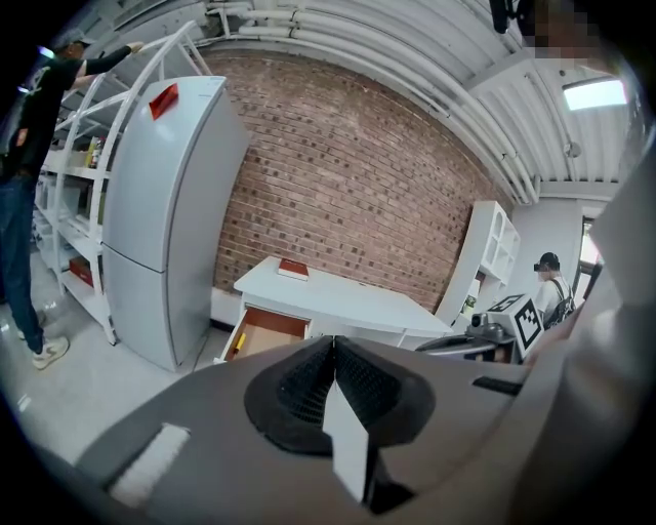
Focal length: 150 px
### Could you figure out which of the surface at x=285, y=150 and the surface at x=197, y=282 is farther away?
The surface at x=285, y=150

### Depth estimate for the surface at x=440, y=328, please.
Approximately 80.6 cm

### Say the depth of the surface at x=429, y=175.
Approximately 119.1 cm

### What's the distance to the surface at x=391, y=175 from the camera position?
Approximately 113.4 cm

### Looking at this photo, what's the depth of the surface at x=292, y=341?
Approximately 69.1 cm

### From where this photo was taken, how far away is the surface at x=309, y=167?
Approximately 102.2 cm

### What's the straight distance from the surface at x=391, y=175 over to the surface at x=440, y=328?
Approximately 118.2 cm

